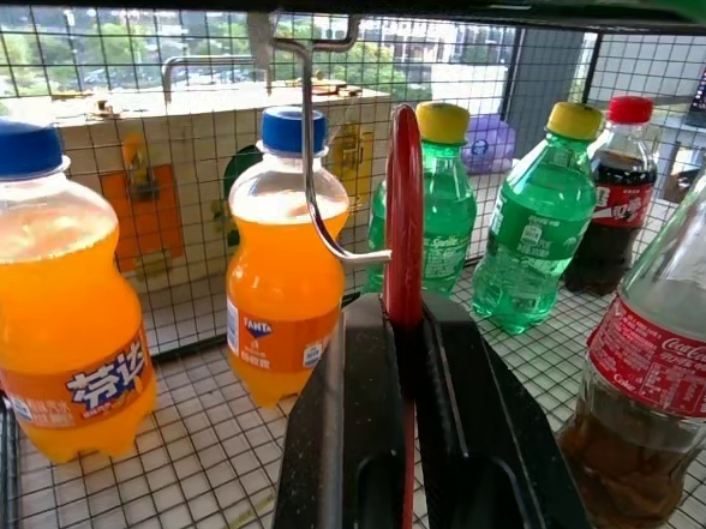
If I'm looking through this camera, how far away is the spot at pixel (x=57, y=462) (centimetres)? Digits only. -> 23.8
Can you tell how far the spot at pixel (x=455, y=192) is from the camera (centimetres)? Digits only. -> 29.4
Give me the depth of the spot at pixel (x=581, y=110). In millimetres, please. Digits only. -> 303
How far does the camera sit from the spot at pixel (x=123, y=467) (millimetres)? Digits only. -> 239
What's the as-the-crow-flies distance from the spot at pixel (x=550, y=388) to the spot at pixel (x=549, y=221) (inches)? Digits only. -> 4.3
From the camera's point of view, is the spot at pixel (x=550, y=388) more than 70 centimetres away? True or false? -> False
